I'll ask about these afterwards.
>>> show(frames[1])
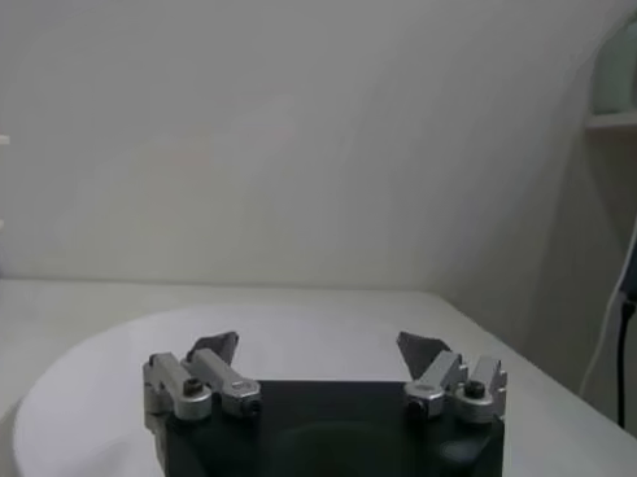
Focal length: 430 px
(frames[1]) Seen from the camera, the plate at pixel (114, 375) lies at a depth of 320 millimetres.
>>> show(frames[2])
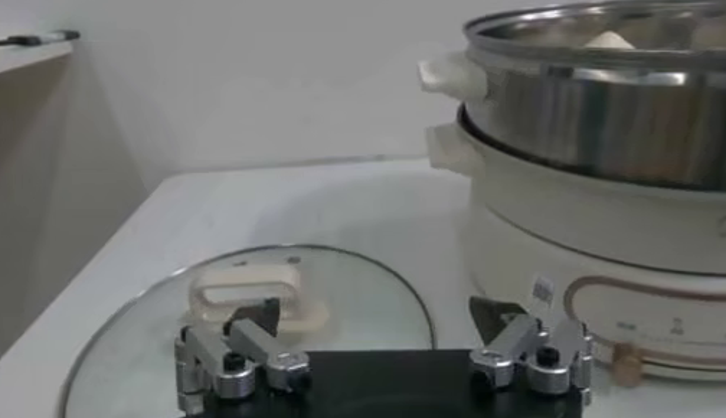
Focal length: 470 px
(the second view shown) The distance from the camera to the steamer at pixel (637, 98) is 247 millimetres.
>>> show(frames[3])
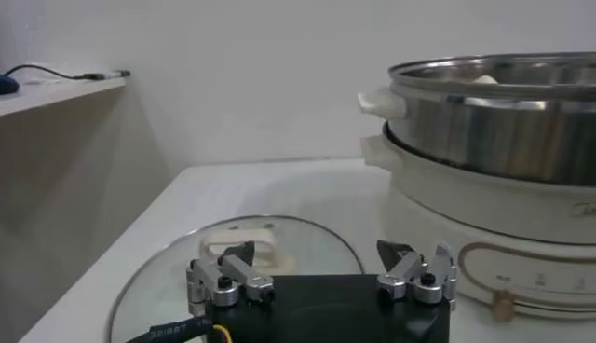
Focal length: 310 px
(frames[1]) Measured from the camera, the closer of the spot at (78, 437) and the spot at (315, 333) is the spot at (78, 437).
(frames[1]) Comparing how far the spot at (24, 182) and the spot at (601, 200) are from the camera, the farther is the spot at (601, 200).
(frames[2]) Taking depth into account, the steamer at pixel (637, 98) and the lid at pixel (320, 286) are 296 millimetres apart.
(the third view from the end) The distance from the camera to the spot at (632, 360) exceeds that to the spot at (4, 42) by 218 millimetres.
